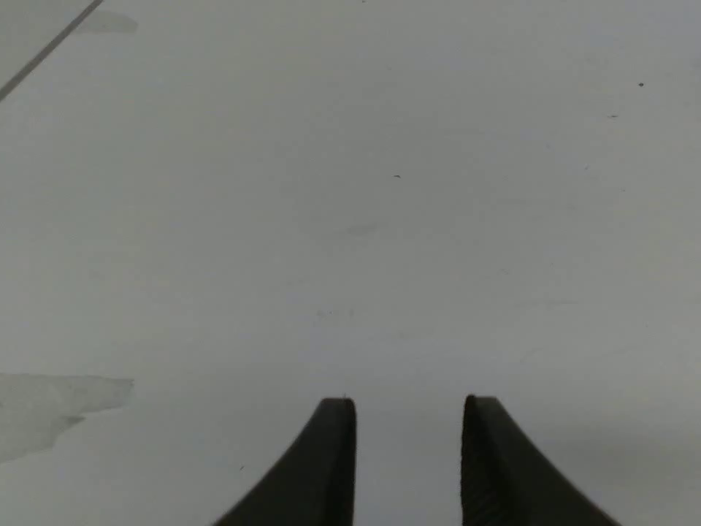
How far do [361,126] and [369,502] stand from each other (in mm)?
247

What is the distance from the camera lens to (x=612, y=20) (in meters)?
0.497

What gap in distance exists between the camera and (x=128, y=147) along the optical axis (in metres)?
0.409

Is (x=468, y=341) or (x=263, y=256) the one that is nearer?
(x=468, y=341)

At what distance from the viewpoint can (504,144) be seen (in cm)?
38.3

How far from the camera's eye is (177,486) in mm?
237

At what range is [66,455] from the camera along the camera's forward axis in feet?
0.822

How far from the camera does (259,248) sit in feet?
1.084

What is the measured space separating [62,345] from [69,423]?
1.71 inches

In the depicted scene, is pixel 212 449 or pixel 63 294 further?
pixel 63 294

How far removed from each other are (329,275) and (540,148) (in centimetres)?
15.5

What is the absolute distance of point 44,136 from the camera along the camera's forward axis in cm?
42.4

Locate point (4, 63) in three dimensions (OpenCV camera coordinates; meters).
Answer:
(-0.257, -0.148, 0.507)

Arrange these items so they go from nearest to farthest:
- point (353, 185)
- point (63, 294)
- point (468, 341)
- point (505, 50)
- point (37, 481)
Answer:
point (37, 481)
point (468, 341)
point (63, 294)
point (353, 185)
point (505, 50)

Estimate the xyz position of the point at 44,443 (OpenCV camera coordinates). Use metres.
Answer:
(-0.115, 0.068, 0.255)

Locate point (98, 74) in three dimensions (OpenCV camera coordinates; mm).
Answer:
(-179, -135, 485)

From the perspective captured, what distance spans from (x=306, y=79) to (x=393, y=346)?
0.249 metres

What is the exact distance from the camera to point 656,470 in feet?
0.740

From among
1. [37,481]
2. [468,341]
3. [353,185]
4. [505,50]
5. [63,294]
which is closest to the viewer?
[37,481]

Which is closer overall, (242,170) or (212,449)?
(212,449)

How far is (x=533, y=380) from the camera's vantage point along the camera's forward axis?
0.258 m

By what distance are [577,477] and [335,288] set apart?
0.132 metres

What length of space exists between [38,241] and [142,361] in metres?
0.111
